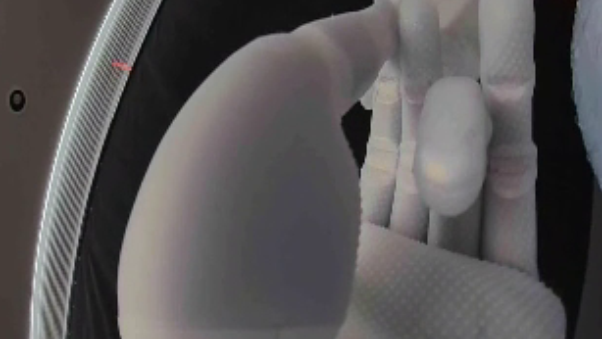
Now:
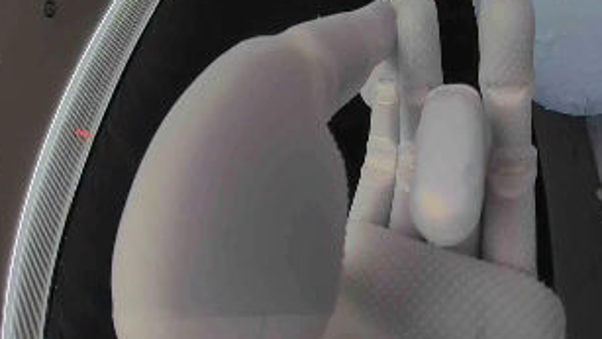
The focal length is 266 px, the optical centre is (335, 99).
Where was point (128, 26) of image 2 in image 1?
out of view
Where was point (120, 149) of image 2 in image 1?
[155, 83]
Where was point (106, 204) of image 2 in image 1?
[140, 136]
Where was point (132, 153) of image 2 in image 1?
[166, 88]
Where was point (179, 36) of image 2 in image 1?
out of view
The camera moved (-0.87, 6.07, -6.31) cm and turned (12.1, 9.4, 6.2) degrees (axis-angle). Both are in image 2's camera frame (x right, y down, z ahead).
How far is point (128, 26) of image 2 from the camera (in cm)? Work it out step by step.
Match in image 1: out of view, so can't triangulate
Depth: about 108.9 cm
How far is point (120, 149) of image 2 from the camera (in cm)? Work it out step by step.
Match in image 1: (155, 83)
Lens distortion: too large to triangulate
Depth: about 89.0 cm
